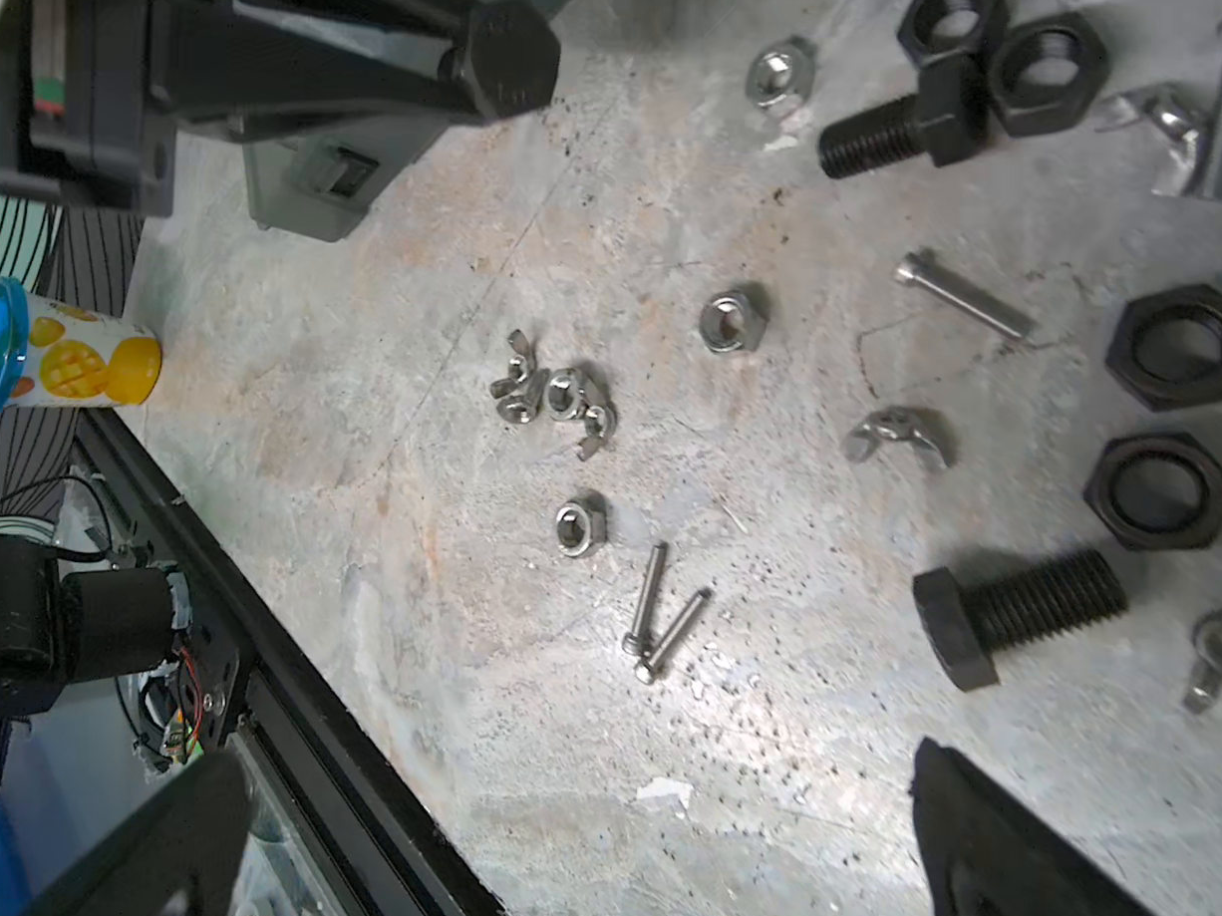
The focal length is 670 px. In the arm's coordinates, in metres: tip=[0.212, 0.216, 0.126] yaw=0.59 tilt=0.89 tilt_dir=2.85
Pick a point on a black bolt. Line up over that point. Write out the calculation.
Black bolt: pixel (1067, 593)
Spot straight below the gripper: (837, 665)
Gap right in the picture ≈ 0.056 m
Gap up in the picture ≈ 0.022 m
Picture right, in the arm's axes = (cos(yaw), sin(yaw)) = (cos(0.59), sin(0.59)) = (0.831, 0.556)
Picture up, in the arm's axes = (-sin(yaw), cos(yaw)) = (-0.556, 0.831)
Move = gap right × picture right + gap up × picture up = 0.056 × (0.831, 0.556) + 0.022 × (-0.556, 0.831) = (0.034, 0.049) m
Goal = tip + move = (0.212, 0.216) + (0.034, 0.049) = (0.246, 0.265) m
Distance to move = √(0.034² + 0.049²) = 0.060 m
Lined up to begin with (within 0.02 m)? 0.060 ≥ 0.02, so no
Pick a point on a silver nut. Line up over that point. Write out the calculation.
Silver nut: pixel (728, 323)
Spot straight below the gripper: (837, 665)
Gap right in the picture ≈ -0.028 m
Gap up in the picture ≈ 0.099 m
Picture right, in the arm's axes = (cos(yaw), sin(yaw)) = (cos(0.59), sin(0.59)) = (0.831, 0.556)
Picture up, in the arm's axes = (-sin(yaw), cos(yaw)) = (-0.556, 0.831)
Move = gap right × picture right + gap up × picture up = -0.028 × (0.831, 0.556) + 0.099 × (-0.556, 0.831) = (-0.078, 0.067) m
Goal = tip + move = (0.212, 0.216) + (-0.078, 0.067) = (0.134, 0.283) m
Distance to move = √((-0.078)² + 0.067²) = 0.103 m
Lined up to begin with (within 0.02 m)? 0.103 ≥ 0.02, so no
